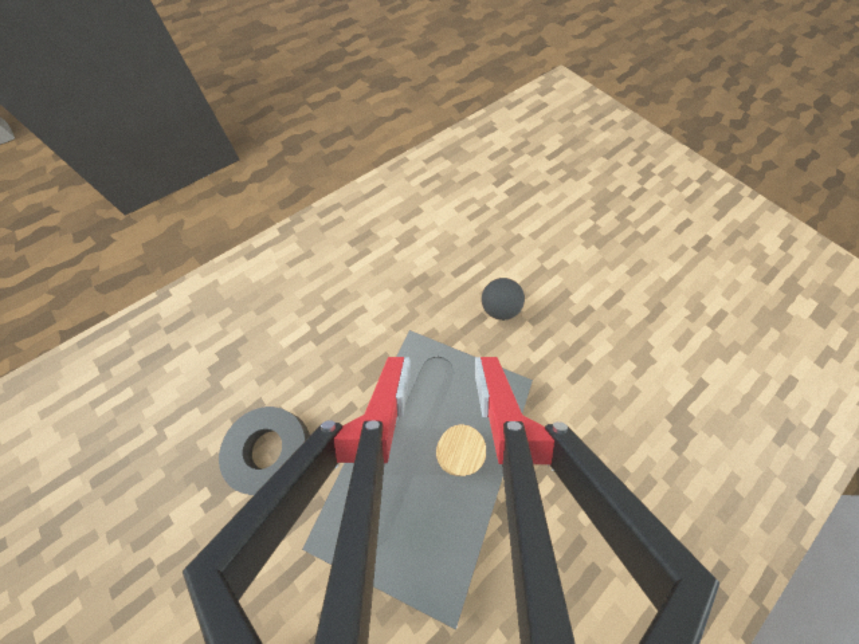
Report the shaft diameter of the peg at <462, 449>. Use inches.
1.4 inches

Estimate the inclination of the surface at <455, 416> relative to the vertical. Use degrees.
90 deg

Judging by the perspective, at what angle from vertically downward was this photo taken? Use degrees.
24 deg

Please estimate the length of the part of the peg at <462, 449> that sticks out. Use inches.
1.4 inches

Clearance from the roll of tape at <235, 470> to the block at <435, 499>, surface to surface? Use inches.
1.3 inches

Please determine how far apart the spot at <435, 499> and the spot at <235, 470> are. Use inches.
6.4 inches

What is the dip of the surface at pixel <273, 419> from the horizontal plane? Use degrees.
0 deg

